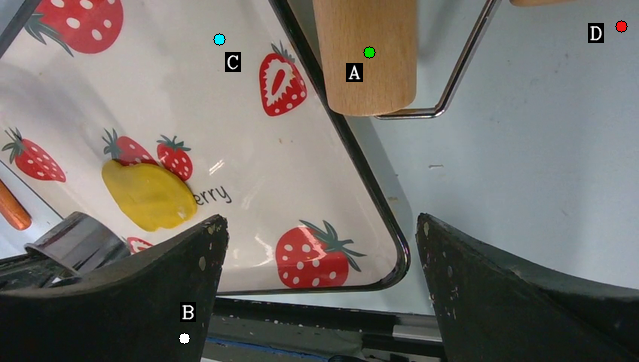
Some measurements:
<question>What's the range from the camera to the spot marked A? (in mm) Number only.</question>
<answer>121</answer>
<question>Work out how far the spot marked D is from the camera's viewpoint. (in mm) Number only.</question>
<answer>120</answer>
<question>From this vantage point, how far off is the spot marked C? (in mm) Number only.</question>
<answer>177</answer>
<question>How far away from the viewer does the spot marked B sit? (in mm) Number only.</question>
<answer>103</answer>
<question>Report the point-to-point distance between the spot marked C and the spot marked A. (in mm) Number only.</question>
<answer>98</answer>
